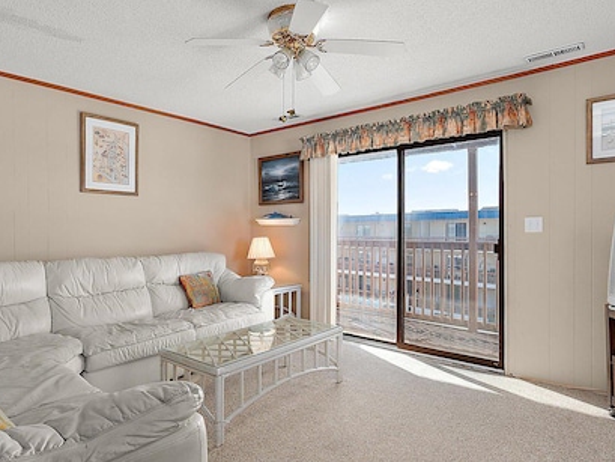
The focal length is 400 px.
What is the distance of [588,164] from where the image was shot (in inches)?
124

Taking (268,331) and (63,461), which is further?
(268,331)

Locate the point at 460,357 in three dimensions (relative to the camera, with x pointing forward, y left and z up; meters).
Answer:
(3.73, -1.36, -1.14)

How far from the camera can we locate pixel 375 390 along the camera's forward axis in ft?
9.92

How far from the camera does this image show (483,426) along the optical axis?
2519 millimetres

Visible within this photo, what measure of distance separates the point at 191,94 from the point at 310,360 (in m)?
2.68

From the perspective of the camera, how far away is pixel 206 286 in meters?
3.93

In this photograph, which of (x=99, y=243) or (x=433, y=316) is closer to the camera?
(x=99, y=243)

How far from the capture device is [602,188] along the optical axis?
10.1 feet

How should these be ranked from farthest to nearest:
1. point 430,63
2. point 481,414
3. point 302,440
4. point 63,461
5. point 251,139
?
point 251,139 > point 430,63 > point 481,414 > point 302,440 > point 63,461

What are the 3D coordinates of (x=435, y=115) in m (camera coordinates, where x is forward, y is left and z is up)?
(3.72, -1.13, 1.05)

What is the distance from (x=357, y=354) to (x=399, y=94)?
2.53 meters

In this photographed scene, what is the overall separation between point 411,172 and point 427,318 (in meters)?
1.54

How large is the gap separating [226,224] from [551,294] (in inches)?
133

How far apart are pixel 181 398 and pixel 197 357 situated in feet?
4.46

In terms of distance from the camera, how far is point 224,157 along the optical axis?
4.88m

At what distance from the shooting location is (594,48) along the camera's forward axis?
2.98 m

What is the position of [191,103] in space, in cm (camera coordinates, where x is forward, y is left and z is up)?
(385, 117, 127)

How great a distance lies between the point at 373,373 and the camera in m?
3.38

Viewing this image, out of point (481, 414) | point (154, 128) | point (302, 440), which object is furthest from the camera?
point (154, 128)

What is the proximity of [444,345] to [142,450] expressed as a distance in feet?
11.6

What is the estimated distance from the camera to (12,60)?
9.04 ft
